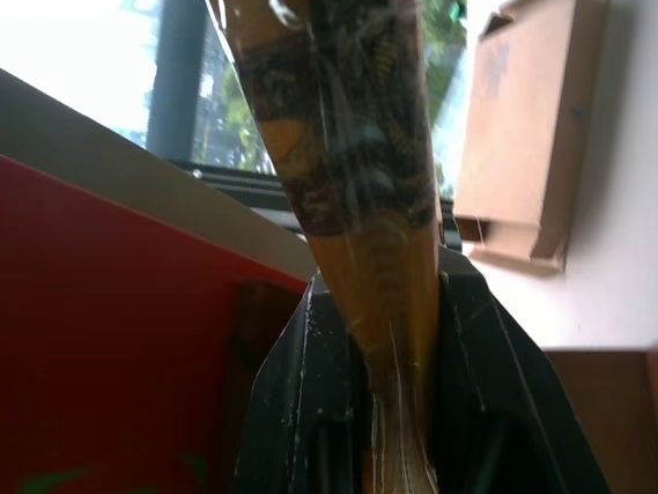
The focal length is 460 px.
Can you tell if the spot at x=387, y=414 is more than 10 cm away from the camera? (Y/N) N
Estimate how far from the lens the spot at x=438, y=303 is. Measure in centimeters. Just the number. 6.4
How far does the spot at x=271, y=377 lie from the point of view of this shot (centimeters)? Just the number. 6.1
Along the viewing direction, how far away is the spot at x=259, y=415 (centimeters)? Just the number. 5.8
